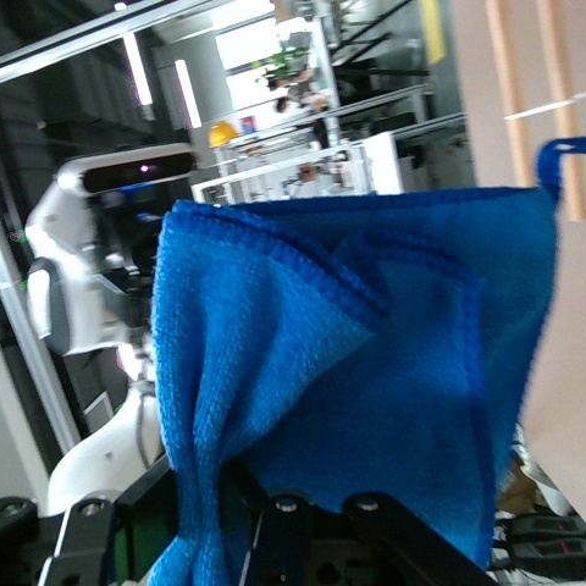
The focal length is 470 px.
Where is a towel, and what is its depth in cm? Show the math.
Location: (354, 392)
Endpoints: (156, 366), (530, 366)
Span in pixels = 530 - 156 = 374 px
Actual span ≈ 11.1 cm
Distance = focal length × actual span / span in pixels = 470 × 11.1 / 374 = 13.9 cm
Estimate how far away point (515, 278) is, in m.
0.135
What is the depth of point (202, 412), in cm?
12.2
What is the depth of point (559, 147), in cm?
18.3
